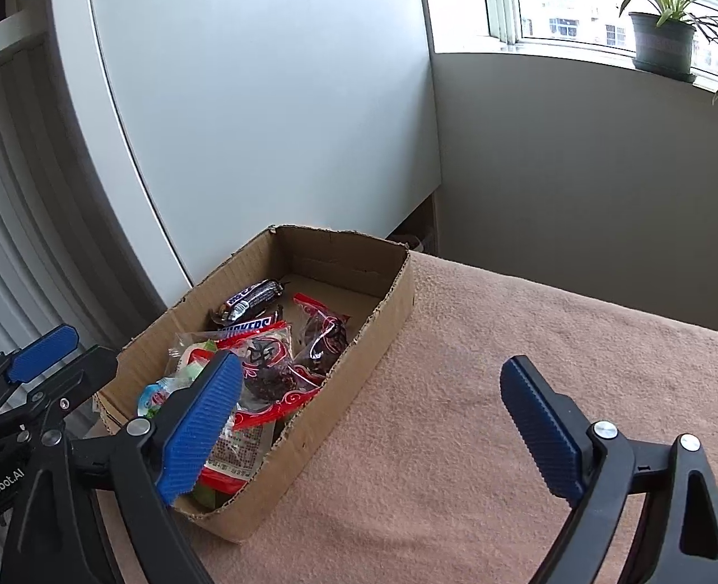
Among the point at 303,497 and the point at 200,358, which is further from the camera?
the point at 200,358

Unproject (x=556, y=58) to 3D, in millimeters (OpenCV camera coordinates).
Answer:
(367, -425, 449)

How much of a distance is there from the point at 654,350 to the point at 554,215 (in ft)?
1.720

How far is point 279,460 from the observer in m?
0.174

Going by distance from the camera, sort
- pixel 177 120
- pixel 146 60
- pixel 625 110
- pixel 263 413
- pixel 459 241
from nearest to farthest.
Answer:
pixel 263 413 → pixel 146 60 → pixel 177 120 → pixel 625 110 → pixel 459 241

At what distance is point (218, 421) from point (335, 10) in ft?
1.682

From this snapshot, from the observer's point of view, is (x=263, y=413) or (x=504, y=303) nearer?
(x=263, y=413)

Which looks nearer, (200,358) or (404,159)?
(200,358)

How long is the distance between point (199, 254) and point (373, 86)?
1.260 ft

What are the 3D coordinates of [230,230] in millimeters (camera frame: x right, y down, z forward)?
(-147, -68, 370)

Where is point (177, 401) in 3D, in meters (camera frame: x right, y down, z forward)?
(-0.050, 0.031, 0.083)

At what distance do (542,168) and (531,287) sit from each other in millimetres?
449

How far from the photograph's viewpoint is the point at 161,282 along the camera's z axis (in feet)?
1.004

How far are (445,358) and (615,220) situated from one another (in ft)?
1.945

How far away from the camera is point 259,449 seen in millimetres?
189

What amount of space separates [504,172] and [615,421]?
0.615 m

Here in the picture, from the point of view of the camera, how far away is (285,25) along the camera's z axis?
32.1 cm

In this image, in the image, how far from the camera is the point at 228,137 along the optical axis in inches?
12.85

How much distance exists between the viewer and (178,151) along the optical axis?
285 mm

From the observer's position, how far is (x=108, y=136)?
0.706 feet

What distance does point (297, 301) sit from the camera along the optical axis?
0.274m

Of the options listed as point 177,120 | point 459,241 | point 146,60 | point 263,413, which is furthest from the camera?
point 459,241

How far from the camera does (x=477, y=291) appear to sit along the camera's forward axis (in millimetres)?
311
